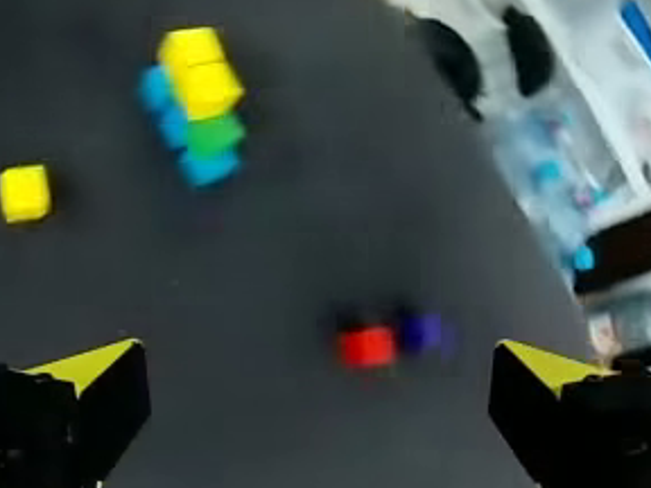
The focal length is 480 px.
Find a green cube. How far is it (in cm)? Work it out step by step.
Pixel: (215, 134)
Endpoints: (189, 144), (240, 126)
Apparent size = sqrt((240 - 189)^2 + (144 - 126)^2) = 54 px
Physical size: about 4.3 cm
Depth = focal length * physical size / apparent size = 480 * 4.3 / 54 = 38.2 cm
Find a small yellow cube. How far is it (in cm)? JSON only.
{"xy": [191, 48], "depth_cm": 33.4}
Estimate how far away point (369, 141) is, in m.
0.524
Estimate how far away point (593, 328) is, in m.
1.814
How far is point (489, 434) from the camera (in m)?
0.468
